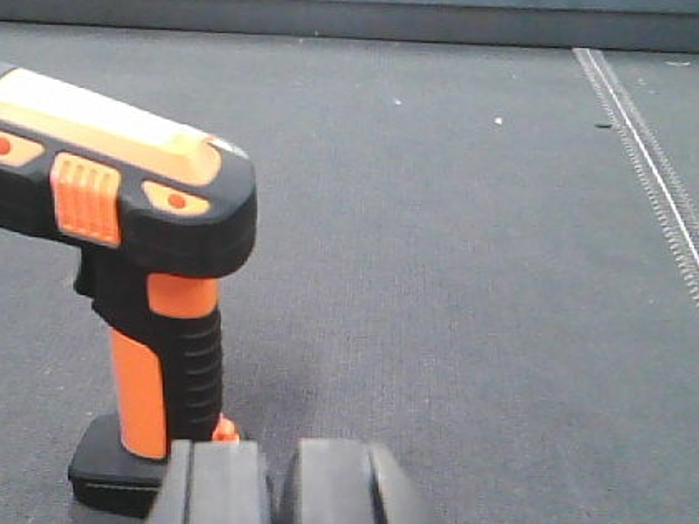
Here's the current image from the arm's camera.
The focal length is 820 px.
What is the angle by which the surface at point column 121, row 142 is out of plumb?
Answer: roughly 65 deg
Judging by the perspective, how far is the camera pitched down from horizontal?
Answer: roughly 32 deg
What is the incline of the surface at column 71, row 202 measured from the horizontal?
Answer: roughly 88 deg
